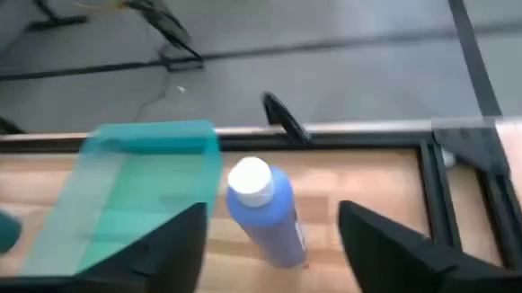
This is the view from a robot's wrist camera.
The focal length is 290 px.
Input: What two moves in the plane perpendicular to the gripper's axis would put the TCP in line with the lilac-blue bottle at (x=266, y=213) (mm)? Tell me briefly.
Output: Move the gripper 1 mm right and 47 mm down.
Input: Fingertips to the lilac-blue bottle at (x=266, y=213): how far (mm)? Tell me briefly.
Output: I'd put it at 91 mm.
